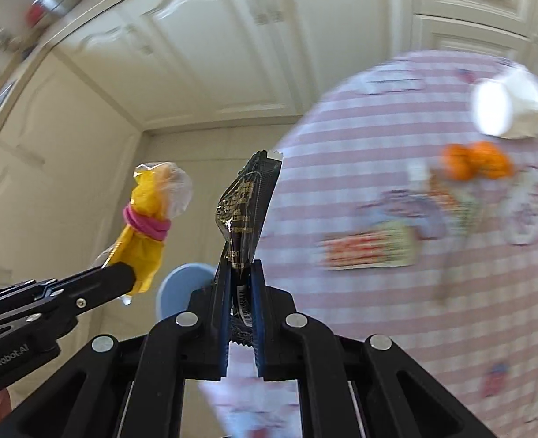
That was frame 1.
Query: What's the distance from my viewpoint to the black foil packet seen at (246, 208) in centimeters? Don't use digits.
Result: twelve centimetres
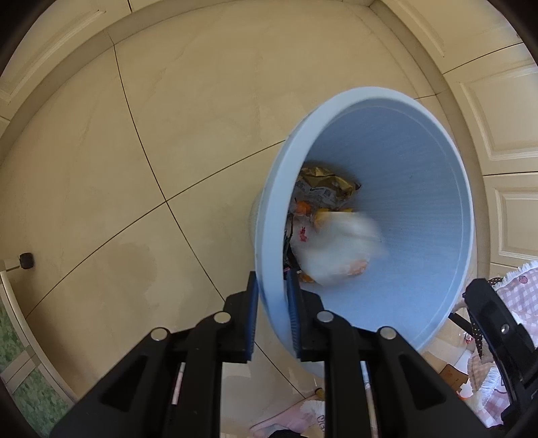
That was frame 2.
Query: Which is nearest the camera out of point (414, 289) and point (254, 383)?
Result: point (414, 289)
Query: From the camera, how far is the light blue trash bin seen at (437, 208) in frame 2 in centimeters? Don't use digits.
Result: eighteen centimetres
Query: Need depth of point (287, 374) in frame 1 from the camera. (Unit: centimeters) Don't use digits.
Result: seven centimetres
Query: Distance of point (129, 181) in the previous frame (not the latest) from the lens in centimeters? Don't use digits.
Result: one hundred twenty centimetres
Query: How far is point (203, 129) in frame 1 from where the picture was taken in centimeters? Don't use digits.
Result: one hundred twenty-four centimetres
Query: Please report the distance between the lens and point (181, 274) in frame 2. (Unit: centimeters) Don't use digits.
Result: thirty-two centimetres
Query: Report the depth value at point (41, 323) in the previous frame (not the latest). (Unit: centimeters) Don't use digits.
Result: eight centimetres
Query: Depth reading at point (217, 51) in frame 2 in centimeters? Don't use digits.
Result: thirty-one centimetres
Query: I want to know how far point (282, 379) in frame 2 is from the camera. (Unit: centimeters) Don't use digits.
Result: thirty-eight centimetres
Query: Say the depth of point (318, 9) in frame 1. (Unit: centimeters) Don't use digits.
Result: fifty-four centimetres
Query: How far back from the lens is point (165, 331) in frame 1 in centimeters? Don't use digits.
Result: seven centimetres
